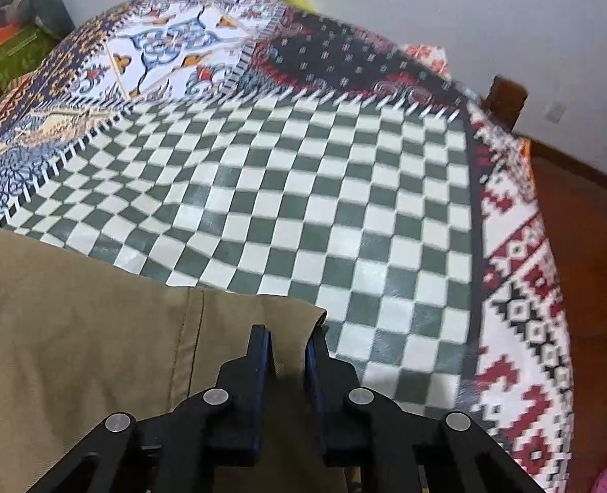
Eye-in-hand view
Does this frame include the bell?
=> No
What distance is point 539,288 from the camera at?
=> Around 12.2 cm
